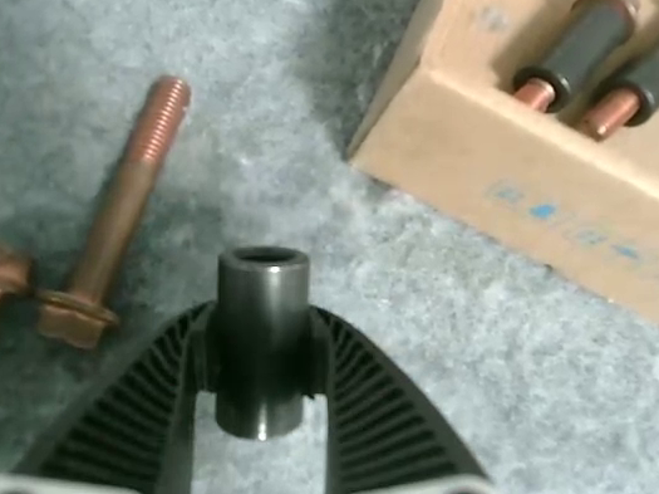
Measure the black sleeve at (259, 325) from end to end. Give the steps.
Real size ≈ 3.8 cm
Edge pixels: (259, 248), (259, 440)
Size in pixels = 440 − 248 = 192 px
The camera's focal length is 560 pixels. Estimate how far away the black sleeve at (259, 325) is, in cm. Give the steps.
Distance from the camera = focal length × real size / size in pixels = 560 × 3.8 / 192 = 11.1 cm
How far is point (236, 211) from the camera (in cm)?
14.8
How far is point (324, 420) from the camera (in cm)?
13.6
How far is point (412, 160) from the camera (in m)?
0.140
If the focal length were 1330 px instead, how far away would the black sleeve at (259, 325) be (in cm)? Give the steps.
Distance from the camera = focal length × real size / size in pixels = 1330 × 3.8 / 192 = 26.3 cm
